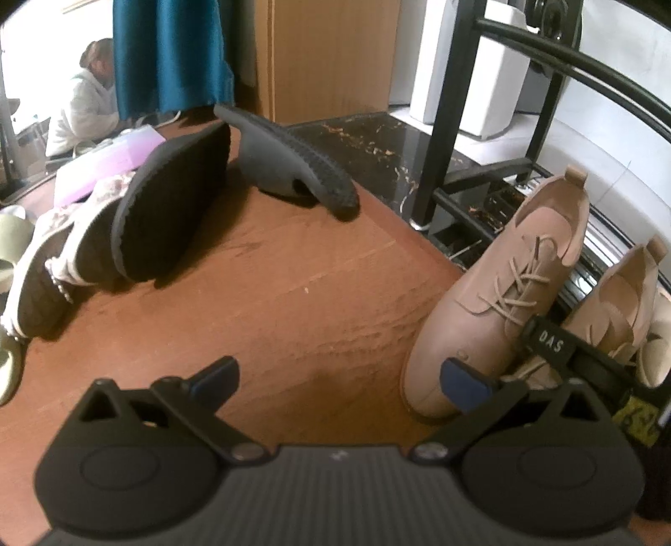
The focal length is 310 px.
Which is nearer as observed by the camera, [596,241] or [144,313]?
[144,313]

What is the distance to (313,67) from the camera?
49.0 centimetres

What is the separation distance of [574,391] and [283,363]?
215 millimetres

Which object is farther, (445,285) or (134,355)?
(445,285)

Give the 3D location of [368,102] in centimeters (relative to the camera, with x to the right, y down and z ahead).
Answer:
(7.0, -41.4, 61.9)

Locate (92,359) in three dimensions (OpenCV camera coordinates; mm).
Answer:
(-239, 72, 227)

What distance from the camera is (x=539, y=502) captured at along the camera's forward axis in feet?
0.119

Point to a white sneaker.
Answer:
[55, 261]

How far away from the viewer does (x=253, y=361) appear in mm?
247

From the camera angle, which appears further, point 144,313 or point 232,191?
point 232,191

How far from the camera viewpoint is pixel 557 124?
3.218 feet

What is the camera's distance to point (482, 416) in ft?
0.232

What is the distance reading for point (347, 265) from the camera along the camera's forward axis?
323 millimetres

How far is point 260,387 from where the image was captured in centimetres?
23.3

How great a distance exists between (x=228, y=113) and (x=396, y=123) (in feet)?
1.309

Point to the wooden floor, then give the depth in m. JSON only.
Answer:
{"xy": [273, 303], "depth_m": 0.287}

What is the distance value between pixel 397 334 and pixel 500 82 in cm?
62.1

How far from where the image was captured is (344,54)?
49.8 cm

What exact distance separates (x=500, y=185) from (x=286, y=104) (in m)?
0.425
